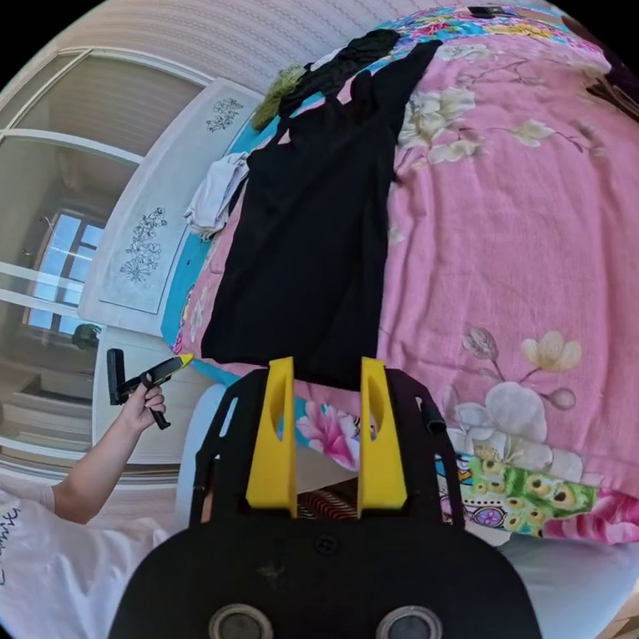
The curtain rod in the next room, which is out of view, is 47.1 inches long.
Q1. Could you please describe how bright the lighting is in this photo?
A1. Fairly bright and even

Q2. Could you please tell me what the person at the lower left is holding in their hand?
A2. A black and yellow hand-held gripper

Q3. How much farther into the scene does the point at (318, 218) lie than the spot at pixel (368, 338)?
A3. 3.9 inches

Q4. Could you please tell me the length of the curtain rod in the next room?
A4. 47.1 inches

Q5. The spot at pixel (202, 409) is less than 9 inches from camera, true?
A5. no

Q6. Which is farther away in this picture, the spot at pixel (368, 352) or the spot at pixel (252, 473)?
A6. the spot at pixel (368, 352)

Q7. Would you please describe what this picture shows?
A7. A wide-angle view over a black and yellow gripper shows a black garment laid out on a bed with pink floral bedding, with a person at the lower left holding another gripper near mirrored doors.

